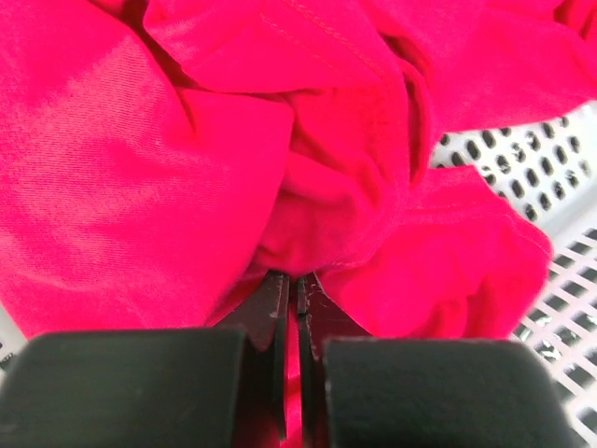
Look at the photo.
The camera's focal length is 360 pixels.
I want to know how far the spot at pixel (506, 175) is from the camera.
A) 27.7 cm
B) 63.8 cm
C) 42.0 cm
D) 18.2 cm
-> D) 18.2 cm
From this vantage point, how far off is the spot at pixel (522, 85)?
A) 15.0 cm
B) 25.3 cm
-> A) 15.0 cm
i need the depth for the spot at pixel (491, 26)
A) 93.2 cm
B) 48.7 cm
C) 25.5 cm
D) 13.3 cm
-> D) 13.3 cm
